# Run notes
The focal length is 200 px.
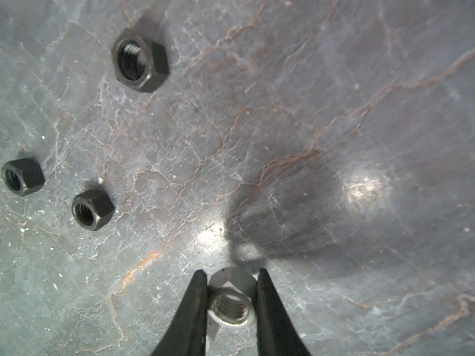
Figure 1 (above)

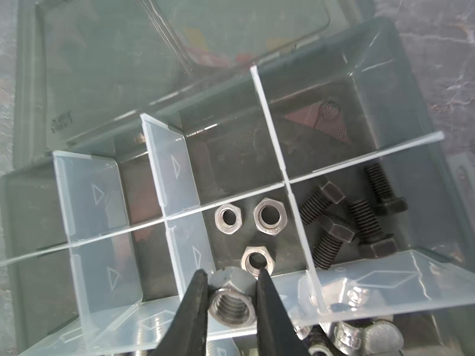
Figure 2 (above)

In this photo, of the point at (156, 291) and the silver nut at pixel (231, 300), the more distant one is the point at (156, 291).
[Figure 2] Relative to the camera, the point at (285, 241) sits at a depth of 152 mm.
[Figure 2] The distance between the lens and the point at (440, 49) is 141 mm.
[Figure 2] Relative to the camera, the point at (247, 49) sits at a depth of 166 mm.
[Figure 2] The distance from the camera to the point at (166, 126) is 144 mm.
